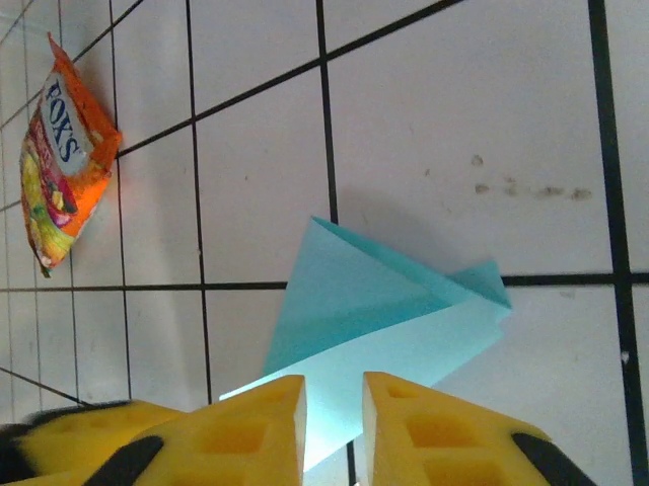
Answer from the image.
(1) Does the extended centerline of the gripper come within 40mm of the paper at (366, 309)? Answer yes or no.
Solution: yes
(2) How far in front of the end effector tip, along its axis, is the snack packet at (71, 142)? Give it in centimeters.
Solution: I'd say 22.3cm.
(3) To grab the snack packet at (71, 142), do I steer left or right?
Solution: Pretty sure it's left.
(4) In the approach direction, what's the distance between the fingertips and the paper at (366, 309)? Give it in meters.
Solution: Looks like 0.054m.
